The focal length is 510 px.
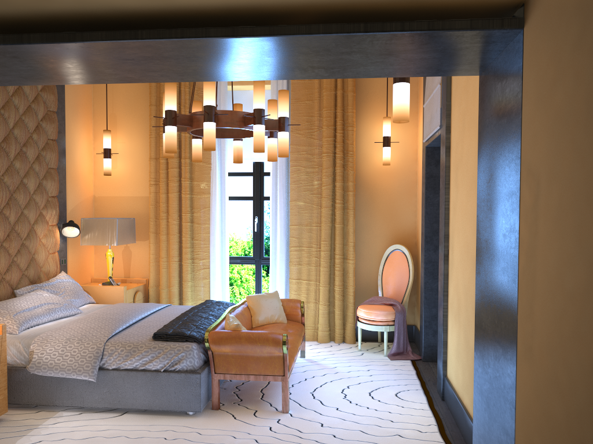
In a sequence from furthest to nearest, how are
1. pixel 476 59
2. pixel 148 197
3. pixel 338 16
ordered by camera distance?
1. pixel 148 197
2. pixel 476 59
3. pixel 338 16

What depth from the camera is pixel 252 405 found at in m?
3.96

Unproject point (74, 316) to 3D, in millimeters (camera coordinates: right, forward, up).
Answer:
(-2044, 4739, -774)

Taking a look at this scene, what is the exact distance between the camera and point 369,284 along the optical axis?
237 inches

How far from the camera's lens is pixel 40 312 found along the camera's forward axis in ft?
14.2

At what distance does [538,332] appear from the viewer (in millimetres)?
1540

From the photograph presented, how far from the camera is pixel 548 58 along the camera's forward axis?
1.48m

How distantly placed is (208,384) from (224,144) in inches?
120

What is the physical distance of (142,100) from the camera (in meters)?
6.20

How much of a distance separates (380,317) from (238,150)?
223cm

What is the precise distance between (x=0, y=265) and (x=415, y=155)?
4.36 meters

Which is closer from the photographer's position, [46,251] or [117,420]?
[117,420]

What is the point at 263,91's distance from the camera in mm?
3789

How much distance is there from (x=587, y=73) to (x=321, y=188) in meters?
4.66

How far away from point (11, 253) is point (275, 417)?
2848 mm

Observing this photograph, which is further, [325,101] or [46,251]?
[325,101]

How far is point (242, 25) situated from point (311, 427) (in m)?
2.70

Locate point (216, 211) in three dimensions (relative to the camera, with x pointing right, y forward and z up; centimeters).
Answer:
(-93, 600, 25)

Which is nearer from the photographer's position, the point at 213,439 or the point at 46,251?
the point at 213,439

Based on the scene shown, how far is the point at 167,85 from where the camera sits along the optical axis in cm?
384

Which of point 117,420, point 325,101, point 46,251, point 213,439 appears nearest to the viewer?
point 213,439

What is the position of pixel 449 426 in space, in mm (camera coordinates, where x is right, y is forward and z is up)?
(1071, 3604, -1365)

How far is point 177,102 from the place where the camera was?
5.95 meters
